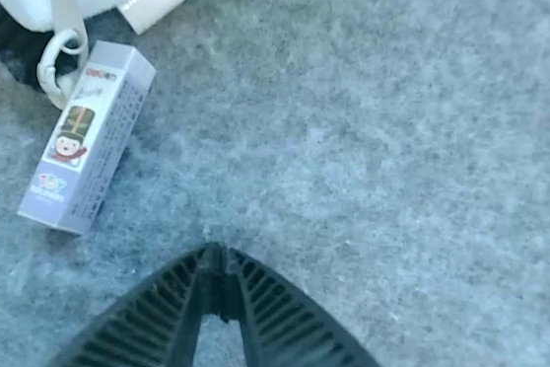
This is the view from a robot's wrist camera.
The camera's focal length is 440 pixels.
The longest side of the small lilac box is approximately 5.9 cm.
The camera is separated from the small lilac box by 13.3 cm.
